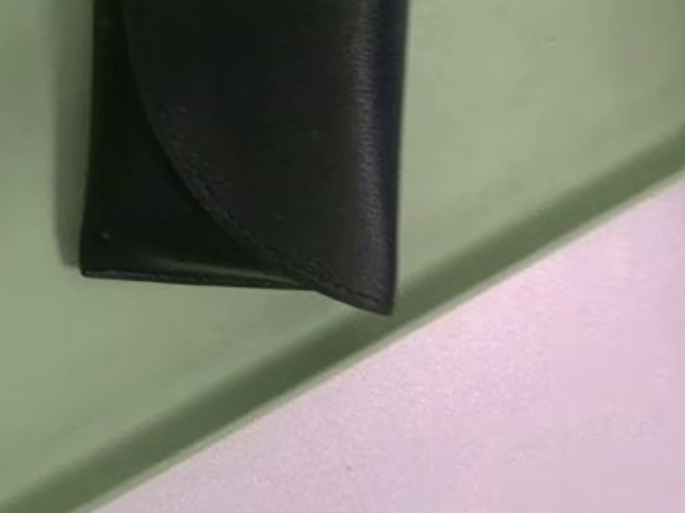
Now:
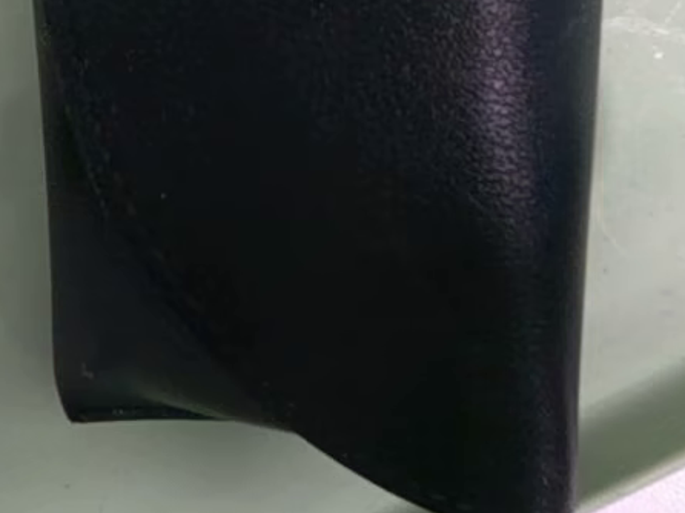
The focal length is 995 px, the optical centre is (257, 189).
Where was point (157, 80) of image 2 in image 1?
[189, 43]
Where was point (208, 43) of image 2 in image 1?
[219, 24]
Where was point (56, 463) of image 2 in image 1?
[64, 315]
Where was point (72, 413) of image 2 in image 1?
[85, 272]
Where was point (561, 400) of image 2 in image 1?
[393, 230]
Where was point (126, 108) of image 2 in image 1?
[169, 57]
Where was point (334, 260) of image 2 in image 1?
[279, 144]
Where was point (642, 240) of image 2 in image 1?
[422, 179]
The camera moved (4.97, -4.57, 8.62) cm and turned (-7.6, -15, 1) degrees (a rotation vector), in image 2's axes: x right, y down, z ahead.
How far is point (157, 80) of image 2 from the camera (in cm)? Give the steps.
Same point in image 1: (189, 43)
Lens distortion: small
With the camera's turn undone = (189, 43) rotated by (7.6, 15, -1) degrees = (450, -101)
Disparity in x = 450 - 157 = 293 px
Pixels from centre = 450 - 257 = 193 px
Depth = (focal length × move right - pixels from centre × move ahead) / disparity = (995 × 4.97 - 193 × 8.62) / 293 = (4945.15 - 1663.66) / 293 = 3281.49 / 293 = 11.2 cm
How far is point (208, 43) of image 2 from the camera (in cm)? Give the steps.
Same point in image 1: (219, 24)
Lens distortion: small
With the camera's turn undone = (219, 24) rotated by (7.6, 15, -1) degrees = (482, -124)
Disparity in x = 482 - 208 = 274 px
Pixels from centre = 482 - 257 = 225 px
Depth = (focal length × move right - pixels from centre × move ahead) / disparity = (995 × 4.97 - 225 × 8.62) / 274 = (4945.15 - 1939.5) / 274 = 3005.65 / 274 = 11.0 cm
